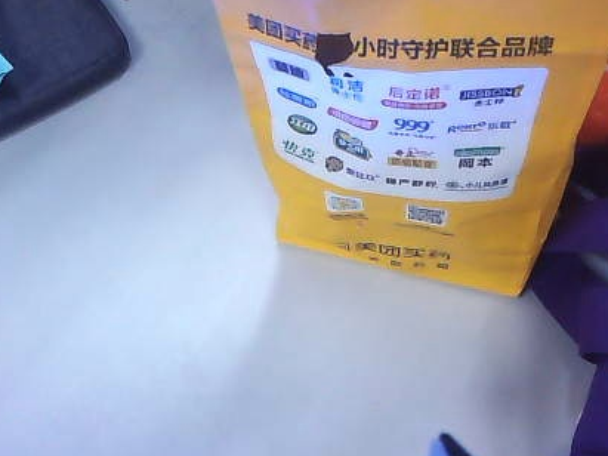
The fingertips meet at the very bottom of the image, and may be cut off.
Report the depth value at the bag at pixel column 422, row 24. Use inches. Digits only. Answer: 9.2
need to line up on the bag at pixel column 422, row 24, how much each way
Use inches. Digits only. Count right and down as positive. Answer: (2.8, -0.3)
